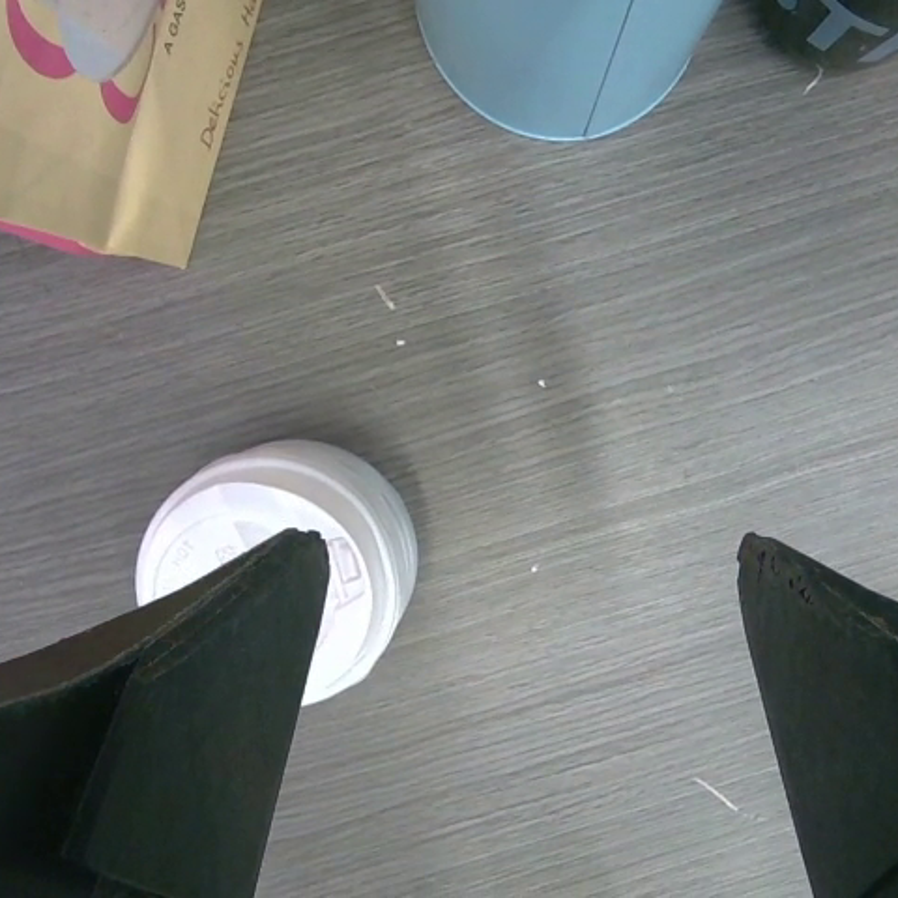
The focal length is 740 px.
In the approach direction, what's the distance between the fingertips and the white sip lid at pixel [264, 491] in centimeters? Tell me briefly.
Estimated 6.2 cm.
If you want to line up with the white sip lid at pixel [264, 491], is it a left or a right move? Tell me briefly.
Looks like left.
